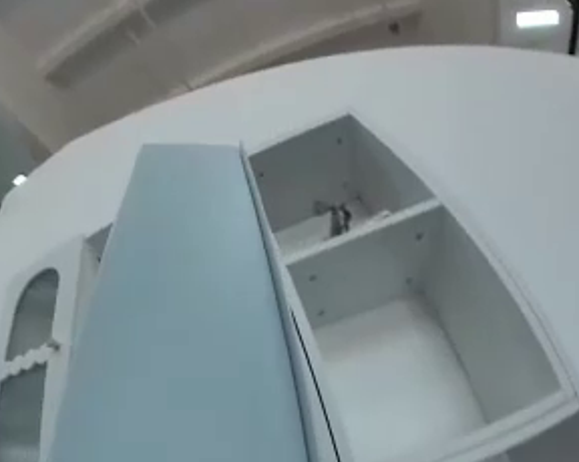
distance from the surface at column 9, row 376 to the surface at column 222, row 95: 1.58 metres
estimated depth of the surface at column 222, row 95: 1.60 metres
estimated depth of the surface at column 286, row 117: 1.25 metres
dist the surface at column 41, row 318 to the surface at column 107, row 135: 1.71 metres
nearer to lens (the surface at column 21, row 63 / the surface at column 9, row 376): the surface at column 9, row 376
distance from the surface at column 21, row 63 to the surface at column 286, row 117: 4.23 metres
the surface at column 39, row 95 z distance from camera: 3.17 metres
